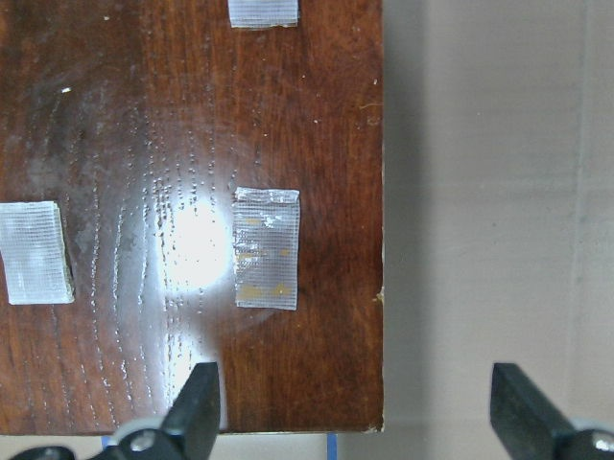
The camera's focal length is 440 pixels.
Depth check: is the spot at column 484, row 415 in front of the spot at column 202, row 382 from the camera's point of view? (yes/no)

No.

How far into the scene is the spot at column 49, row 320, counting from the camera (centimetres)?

Estimated at 21.4cm.

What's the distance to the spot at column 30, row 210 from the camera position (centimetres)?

Roughly 20.6cm from the viewpoint.

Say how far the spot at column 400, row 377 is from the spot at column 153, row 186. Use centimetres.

My estimate is 30.5cm.

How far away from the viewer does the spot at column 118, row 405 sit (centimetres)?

Close to 22.1cm.

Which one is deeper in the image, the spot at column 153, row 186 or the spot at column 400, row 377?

That would be the spot at column 400, row 377.

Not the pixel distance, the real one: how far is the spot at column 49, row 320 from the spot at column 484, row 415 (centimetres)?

I'd say 38.3cm.

